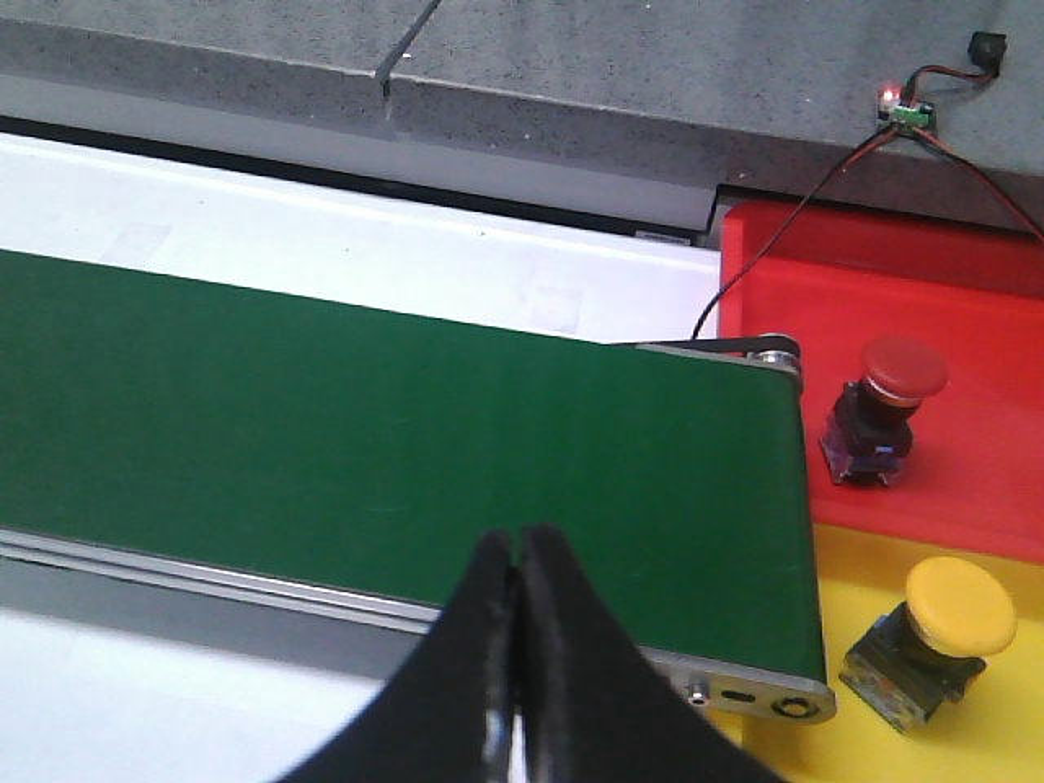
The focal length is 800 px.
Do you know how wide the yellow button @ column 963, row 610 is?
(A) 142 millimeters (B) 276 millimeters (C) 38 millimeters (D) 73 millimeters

(C)

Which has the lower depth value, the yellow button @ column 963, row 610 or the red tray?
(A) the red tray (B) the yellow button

(B)

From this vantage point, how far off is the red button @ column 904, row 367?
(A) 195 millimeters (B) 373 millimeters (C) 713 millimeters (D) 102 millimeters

(B)

